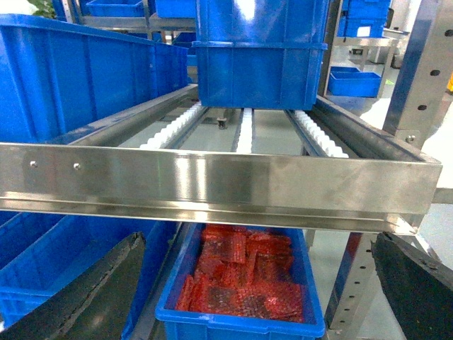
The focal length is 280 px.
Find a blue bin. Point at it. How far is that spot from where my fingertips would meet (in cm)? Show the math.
Where the fingertips would meet: at (256, 240), depth ≈ 10.1 cm
Blue bin: at (270, 76), depth ≈ 76.3 cm
Ahead = object depth - fingertip depth = 76.3 - 10.1 = 66.2 cm
Right of the fingertips ≈ 9.6 cm
Down from the fingertips ≈ -29.4 cm
Straight-line distance = √(ahead² + right² + down²) = √(66.2² + 9.6² + (-29.4)²) = 73.1 cm
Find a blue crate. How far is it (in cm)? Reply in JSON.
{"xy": [182, 325], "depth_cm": 59.1}
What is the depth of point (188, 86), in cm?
114.3
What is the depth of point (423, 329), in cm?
7.8
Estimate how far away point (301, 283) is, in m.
0.753
